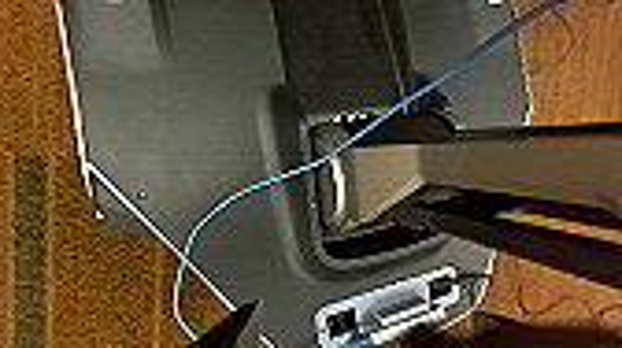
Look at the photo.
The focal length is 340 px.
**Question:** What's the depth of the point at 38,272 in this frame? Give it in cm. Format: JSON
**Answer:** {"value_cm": 59.7}

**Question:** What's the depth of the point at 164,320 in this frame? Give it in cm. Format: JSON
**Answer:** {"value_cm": 67.1}

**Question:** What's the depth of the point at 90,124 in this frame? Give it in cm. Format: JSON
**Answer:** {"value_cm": 35.1}

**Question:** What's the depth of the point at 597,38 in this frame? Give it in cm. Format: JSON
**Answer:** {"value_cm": 105.4}

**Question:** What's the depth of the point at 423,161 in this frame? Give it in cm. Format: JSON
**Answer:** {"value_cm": 25.3}

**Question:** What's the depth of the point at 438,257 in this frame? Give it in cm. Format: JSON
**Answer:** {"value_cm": 49.5}

